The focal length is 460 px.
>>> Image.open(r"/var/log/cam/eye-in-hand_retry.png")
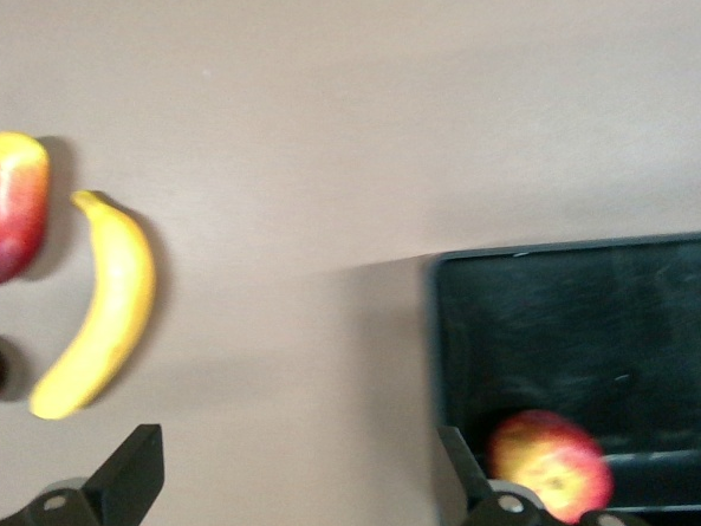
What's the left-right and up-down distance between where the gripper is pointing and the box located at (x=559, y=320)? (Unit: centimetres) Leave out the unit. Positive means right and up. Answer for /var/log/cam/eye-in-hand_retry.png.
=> (19.0, 1.2)
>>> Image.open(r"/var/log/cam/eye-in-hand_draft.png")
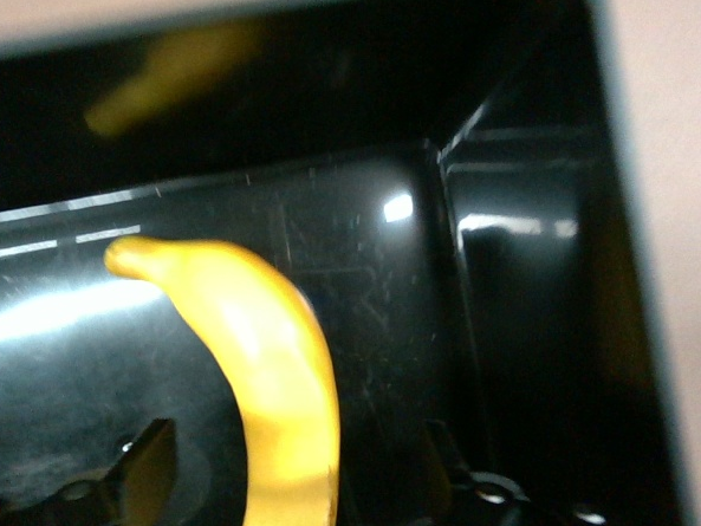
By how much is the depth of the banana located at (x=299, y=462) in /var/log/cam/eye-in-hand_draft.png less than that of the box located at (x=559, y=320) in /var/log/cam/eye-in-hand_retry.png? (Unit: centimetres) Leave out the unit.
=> 20.4
